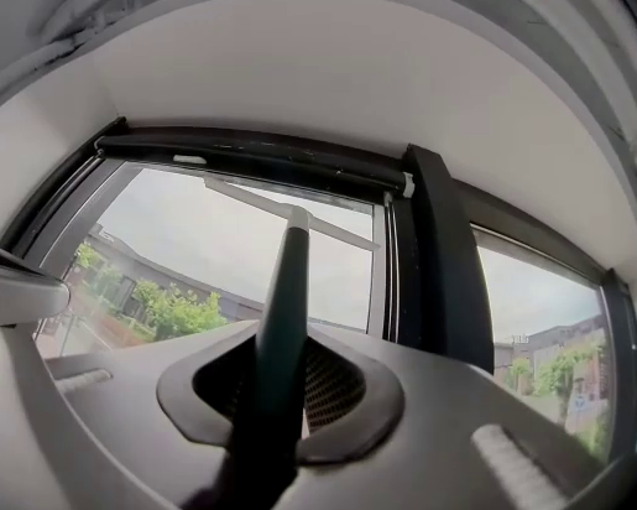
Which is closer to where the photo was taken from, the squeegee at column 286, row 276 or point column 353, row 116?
Going with the squeegee at column 286, row 276.
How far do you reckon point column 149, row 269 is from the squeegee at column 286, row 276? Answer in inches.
Somewhere around 14.1 in.
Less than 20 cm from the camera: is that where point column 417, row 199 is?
no
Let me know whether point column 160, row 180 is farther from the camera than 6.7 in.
yes
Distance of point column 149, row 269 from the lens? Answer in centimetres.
28.2 cm or so.
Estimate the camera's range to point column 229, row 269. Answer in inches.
Close to 12.4 in.
